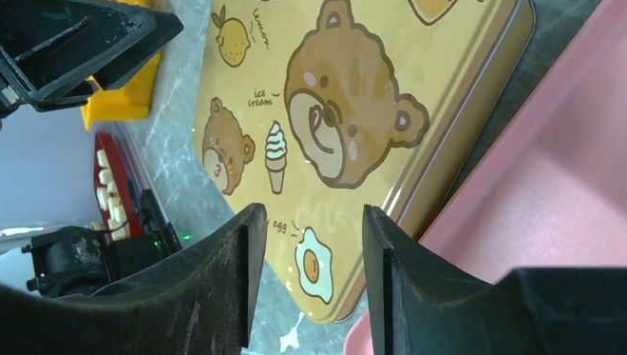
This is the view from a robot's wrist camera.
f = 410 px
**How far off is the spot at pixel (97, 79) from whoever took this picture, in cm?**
Estimated at 30.2cm.

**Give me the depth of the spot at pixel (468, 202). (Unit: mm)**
202mm from the camera.

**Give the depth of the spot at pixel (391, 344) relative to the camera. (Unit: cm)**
Its depth is about 8.0cm.

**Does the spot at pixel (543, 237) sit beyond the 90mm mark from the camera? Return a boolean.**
True

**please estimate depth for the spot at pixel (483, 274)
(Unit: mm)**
203mm from the camera.

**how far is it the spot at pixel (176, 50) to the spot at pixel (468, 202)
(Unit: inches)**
I get 16.1in.

